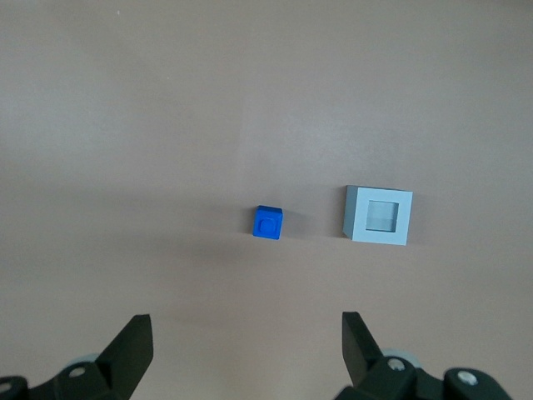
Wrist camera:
Left/right offset of the small bright-blue plastic block located at x=269, y=217 with respect to the end effector in cm?
0.6 centimeters right
How far forward, along the gripper's axis, is the small bright-blue plastic block located at x=269, y=217 from the tips of the jaws in cm?
38.8 centimeters
